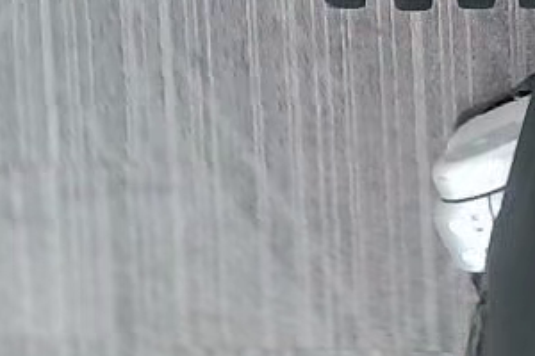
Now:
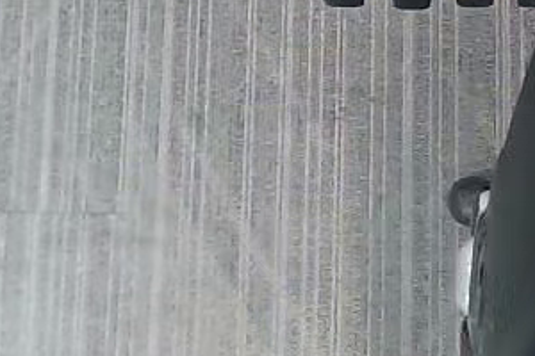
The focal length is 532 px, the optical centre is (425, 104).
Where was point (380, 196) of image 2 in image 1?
[394, 132]
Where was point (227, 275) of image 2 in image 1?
[247, 216]
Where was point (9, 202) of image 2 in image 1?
[21, 157]
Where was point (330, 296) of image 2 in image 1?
[352, 232]
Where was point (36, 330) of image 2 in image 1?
[65, 279]
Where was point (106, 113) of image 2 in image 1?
[106, 60]
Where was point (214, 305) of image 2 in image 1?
[237, 246]
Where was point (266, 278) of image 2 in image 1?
[286, 218]
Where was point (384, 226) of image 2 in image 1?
[401, 161]
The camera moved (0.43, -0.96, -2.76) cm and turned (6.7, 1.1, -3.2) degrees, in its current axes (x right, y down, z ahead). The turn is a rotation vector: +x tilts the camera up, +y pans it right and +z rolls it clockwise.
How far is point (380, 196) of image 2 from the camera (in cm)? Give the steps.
Same point in image 1: (394, 132)
Lens distortion: small
With the camera's turn undone = (394, 132) rotated by (-6.7, -1.1, 3.2) degrees = (380, 193)
Disparity in y = 193 - 196 = -3 px, too small to triangulate
Depth by eye ≈ 64.2 cm
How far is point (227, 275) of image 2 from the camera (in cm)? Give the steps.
Same point in image 1: (247, 216)
Lens distortion: small
With the camera's turn undone = (247, 216) rotated by (-6.7, -1.1, 3.2) degrees = (222, 273)
Disparity in x = 222 - 227 = -5 px, too small to triangulate
Depth by eye ≈ 65.0 cm
